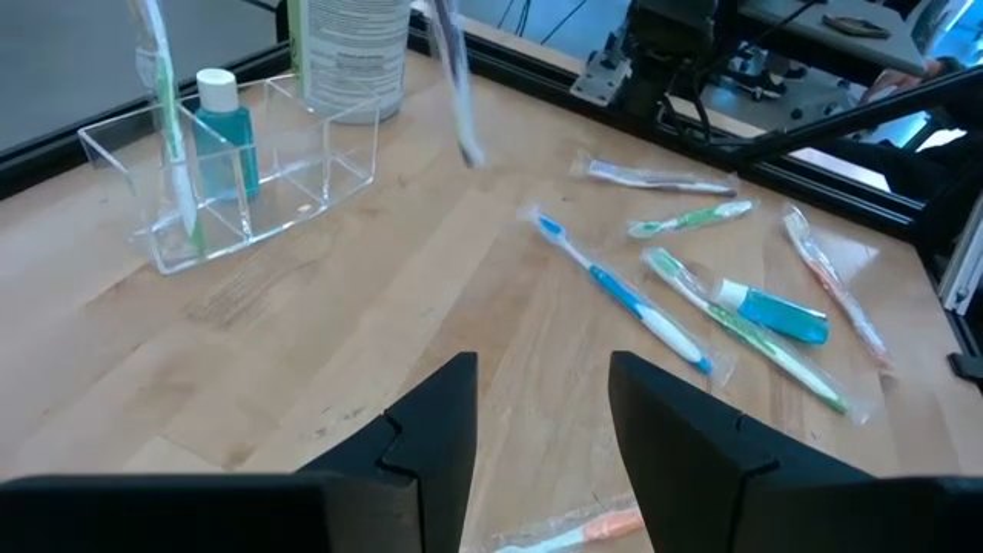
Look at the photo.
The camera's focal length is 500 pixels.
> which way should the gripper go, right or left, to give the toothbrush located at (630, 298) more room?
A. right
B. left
B
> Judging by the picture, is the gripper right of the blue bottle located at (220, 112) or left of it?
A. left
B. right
B
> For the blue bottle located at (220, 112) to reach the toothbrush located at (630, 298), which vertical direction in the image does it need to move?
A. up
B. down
B
